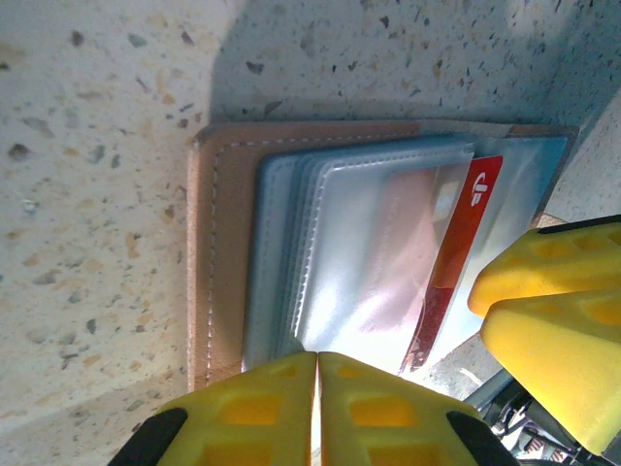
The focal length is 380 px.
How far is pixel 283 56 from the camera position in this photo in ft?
0.214

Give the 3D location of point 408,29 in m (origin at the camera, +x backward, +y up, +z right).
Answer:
(-0.080, 0.043, 0.021)

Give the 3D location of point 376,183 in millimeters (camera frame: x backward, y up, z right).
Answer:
(-78, 10, 14)

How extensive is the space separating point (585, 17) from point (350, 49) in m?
0.109

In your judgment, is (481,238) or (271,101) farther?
(481,238)

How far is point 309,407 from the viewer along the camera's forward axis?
0.065 m

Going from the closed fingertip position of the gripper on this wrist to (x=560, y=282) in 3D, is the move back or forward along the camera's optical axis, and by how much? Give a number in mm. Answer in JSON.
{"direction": "forward", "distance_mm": 29}

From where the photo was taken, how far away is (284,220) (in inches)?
2.78

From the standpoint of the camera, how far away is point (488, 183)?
0.115 m

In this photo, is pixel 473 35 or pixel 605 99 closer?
pixel 473 35

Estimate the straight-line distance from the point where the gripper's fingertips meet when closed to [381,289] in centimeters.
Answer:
2.7

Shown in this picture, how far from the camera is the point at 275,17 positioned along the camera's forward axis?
6.1cm

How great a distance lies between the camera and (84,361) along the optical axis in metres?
0.068

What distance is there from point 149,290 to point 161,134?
2.9 centimetres

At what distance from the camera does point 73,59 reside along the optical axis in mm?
47

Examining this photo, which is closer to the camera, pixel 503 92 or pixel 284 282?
pixel 284 282

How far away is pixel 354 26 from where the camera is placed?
72mm

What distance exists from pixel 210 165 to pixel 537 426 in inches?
19.91

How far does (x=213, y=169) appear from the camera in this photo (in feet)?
0.208

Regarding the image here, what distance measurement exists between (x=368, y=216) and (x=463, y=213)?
0.044 m

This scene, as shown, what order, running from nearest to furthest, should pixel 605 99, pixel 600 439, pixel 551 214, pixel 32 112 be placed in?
pixel 32 112
pixel 600 439
pixel 605 99
pixel 551 214

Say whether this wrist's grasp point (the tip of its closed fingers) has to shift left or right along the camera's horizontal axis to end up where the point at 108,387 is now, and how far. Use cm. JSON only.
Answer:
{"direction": "left", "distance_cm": 4.1}

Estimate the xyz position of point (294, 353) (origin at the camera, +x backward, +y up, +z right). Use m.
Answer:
(-0.086, -0.028, -0.004)

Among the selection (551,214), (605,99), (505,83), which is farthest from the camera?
(551,214)

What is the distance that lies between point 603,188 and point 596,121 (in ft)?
0.320

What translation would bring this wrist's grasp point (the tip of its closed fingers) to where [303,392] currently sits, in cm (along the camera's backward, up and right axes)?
(2.4, 0.5, -0.3)

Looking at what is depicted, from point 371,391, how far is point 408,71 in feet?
0.228
